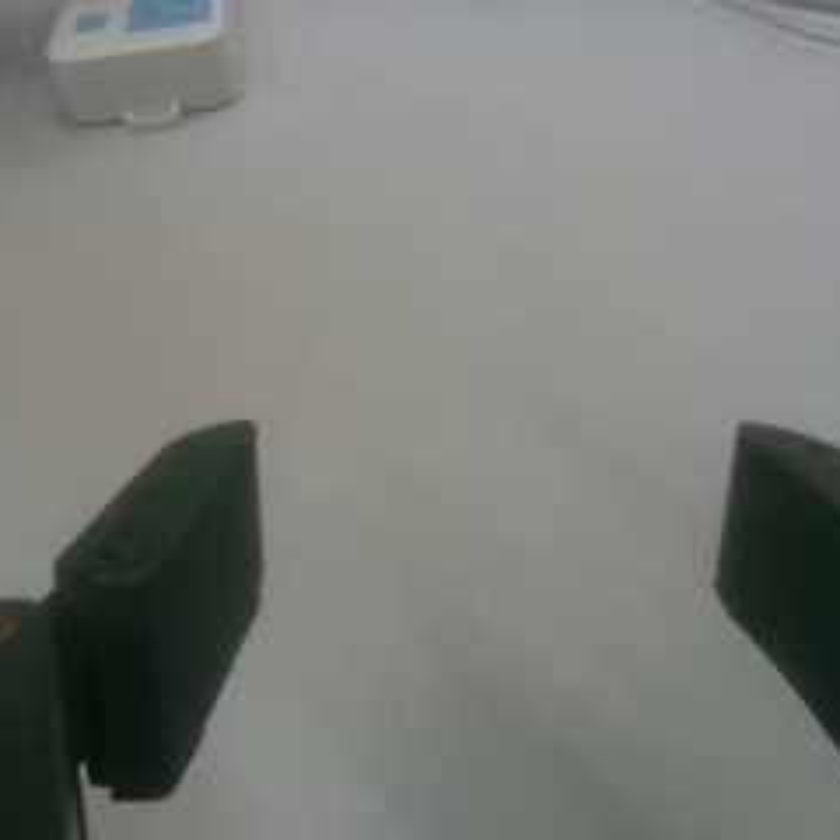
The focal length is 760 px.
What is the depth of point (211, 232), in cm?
26.4
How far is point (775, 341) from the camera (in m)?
0.222
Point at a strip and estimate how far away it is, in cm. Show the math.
Location: (145, 43)
Edges: (50, 64), (236, 64)
Size in the image = 236 - 50 = 186 px
True size ≈ 7.0 cm
Depth = focal length * true size / size in the image = 760 * 7.0 / 186 = 28.6 cm
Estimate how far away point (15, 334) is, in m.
0.238
